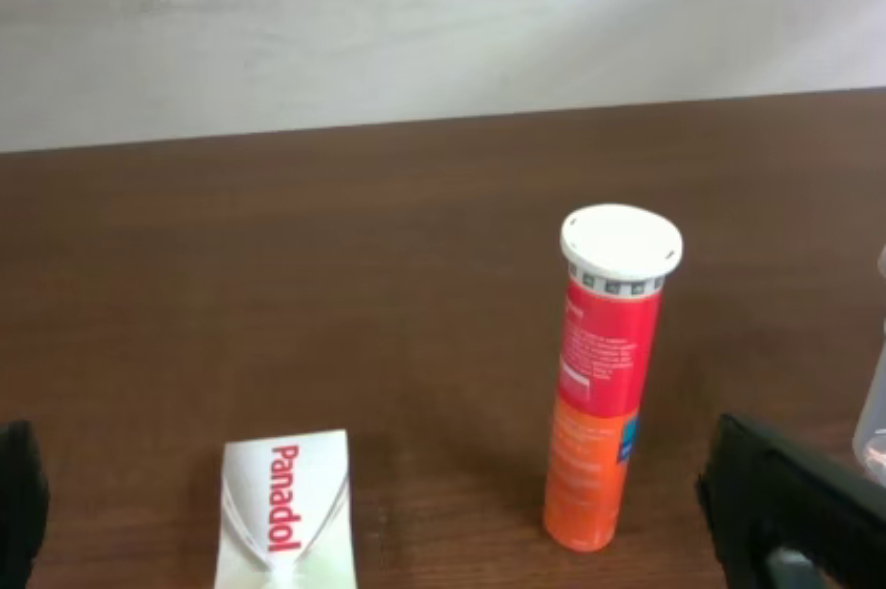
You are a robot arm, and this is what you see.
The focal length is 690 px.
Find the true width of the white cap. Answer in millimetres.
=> About 34 mm.
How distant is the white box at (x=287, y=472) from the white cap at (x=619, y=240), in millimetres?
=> About 153 mm.
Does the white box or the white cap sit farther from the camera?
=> The white box.
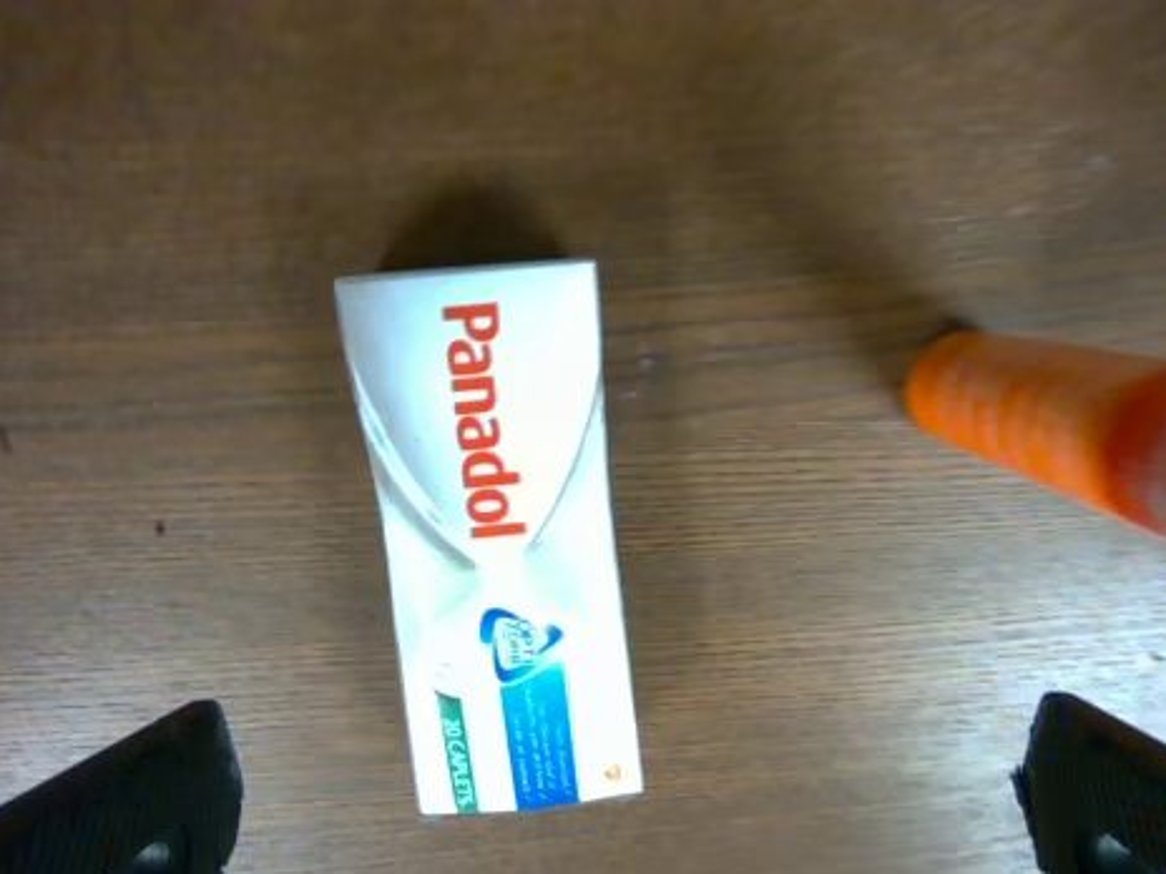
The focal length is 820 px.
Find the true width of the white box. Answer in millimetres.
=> About 45 mm.
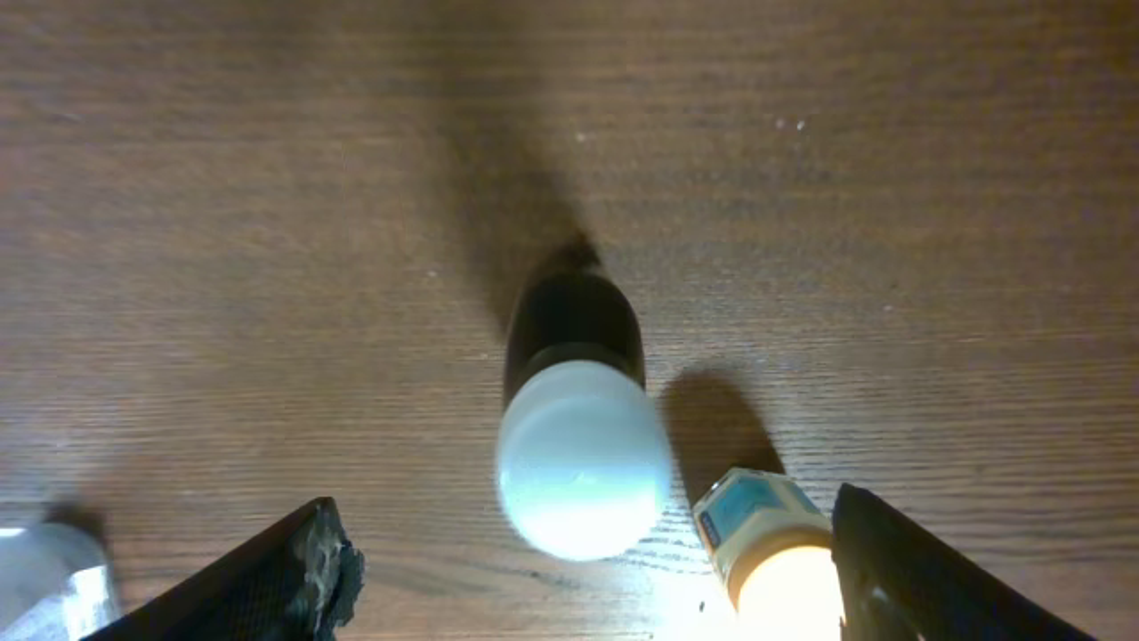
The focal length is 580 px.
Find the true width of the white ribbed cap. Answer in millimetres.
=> About 29 mm.
